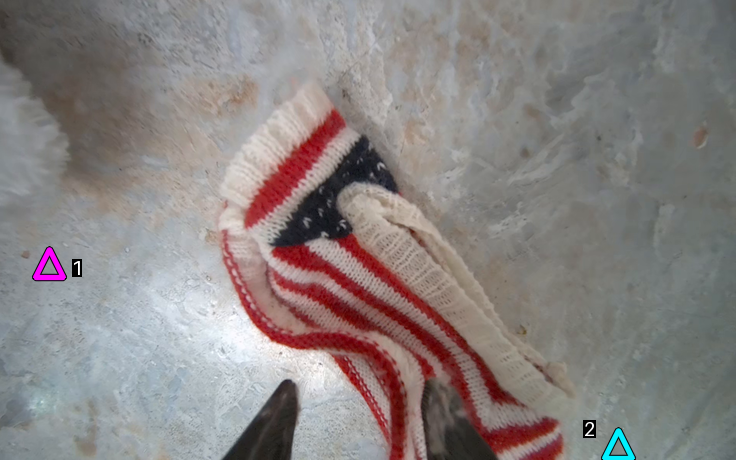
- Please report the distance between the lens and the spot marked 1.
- 4.8 in.
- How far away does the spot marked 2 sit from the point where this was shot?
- 5.7 in.
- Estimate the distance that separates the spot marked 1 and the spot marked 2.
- 12.3 in.
